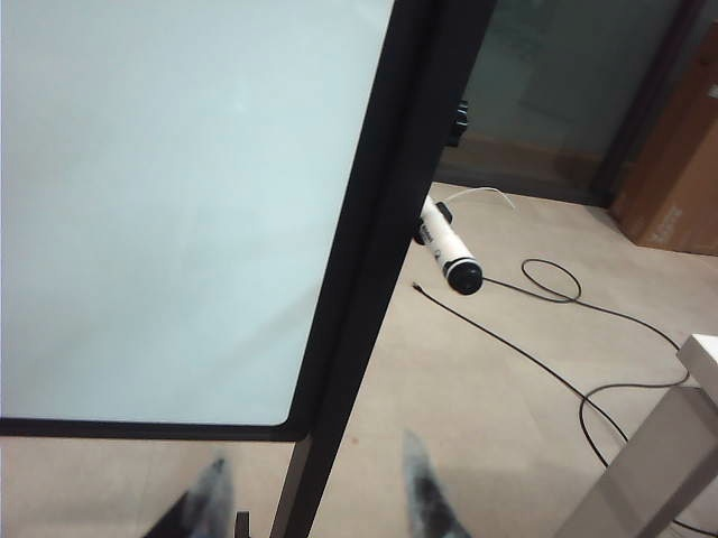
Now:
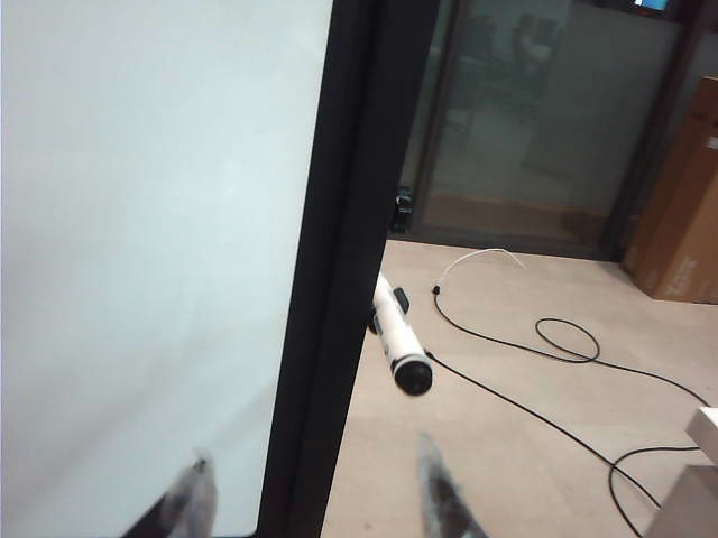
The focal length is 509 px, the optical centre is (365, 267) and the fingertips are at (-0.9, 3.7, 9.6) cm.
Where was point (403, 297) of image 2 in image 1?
[446, 210]
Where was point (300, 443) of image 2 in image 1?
[336, 344]
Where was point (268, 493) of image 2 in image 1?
[301, 389]
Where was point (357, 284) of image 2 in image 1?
[411, 192]
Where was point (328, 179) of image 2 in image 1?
[394, 85]
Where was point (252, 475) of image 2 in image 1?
[288, 373]
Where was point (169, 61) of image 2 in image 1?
out of view
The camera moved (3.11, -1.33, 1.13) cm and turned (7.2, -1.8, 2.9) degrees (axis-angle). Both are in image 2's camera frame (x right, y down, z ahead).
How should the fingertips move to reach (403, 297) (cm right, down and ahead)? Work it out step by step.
In image 1: (446, 210)
Lens distortion: small
With the camera's turn undone = (446, 210) rotated by (-7.2, 1.8, -2.9) degrees = (461, 270)
Shift in x = 461 - 403 = 58 px
Pixels from centre = 461 - 365 = 96 px
Depth = (focal length * move right - pixels from centre * move ahead) / shift = (509 * 3.11 - 96 * 1.13) / 58 = (1582.99 - 108.48) / 58 = 1474.51 / 58 = 25.4 cm
Right of the camera = (x - centre x) * depth / focal length = (403 - 365) * 25.4 / 509 = 1.9 cm
Down from the camera = (y - centre y) * depth / focal length = (297 - 267) * 25.4 / 509 = 1.5 cm
Offset = (right, down, depth) - fingertips = (1.9, 1.5, 25.4) - (-0.9, 3.7, 9.6) = (2.8, -2.2, 15.8) cm
Between the fingers? no
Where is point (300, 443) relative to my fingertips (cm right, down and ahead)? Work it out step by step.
In image 1: (336, 344)
Lens distortion: small
With the camera's turn undone = (336, 344) rotated by (-7.2, 1.8, -2.9) degrees = (357, 412)
Shift in x = 357 - 300 = 57 px
Pixels from centre = 357 - 365 = -8 px
Depth = (focal length * move right - pixels from centre * move ahead) / shift = (509 * 3.11 - (-8) * 1.13) / 57 = (1582.99 - (-9.04)) / 57 = 1592.03 / 57 = 27.9 cm
Right of the camera = (x - centre x) * depth / focal length = (300 - 365) * 27.9 / 509 = -3.6 cm
Down from the camera = (y - centre y) * depth / focal length = (443 - 267) * 27.9 / 509 = 9.6 cm
Offset = (right, down, depth) - fingertips = (-3.6, 9.6, 27.9) - (-0.9, 3.7, 9.6) = (-2.7, 5.9, 18.3) cm
Between the fingers? no
